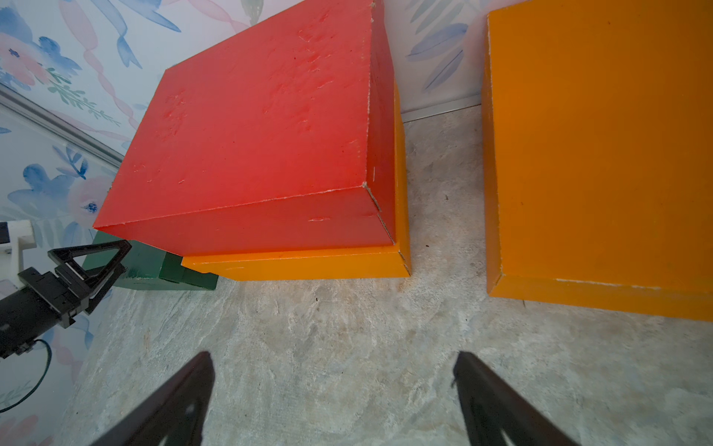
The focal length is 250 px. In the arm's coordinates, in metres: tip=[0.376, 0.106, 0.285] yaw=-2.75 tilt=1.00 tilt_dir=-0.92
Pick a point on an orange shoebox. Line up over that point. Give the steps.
Orange shoebox: at (598, 155)
Where the gripper would land: (421, 365)
Error right in the image ≈ 0.189 m
Error up in the image ≈ 0.158 m
Image right, in the arm's axes = (cos(yaw), sin(yaw)) = (cos(-2.75), sin(-2.75)) = (-0.924, -0.382)
Image up, in the arm's axes = (-sin(yaw), cos(yaw)) = (0.382, -0.924)
Move = error right × image right + error up × image up = 0.189 × (-0.924, -0.382) + 0.158 × (0.382, -0.924) = (-0.114, -0.218) m
New position = tip + move = (0.376, 0.106) + (-0.114, -0.218) = (0.262, -0.112) m
Distance to move = √((-0.114)² + (-0.218)²) = 0.246 m
Already lined up (within 0.02 m)? 0.246 ≥ 0.02, so no
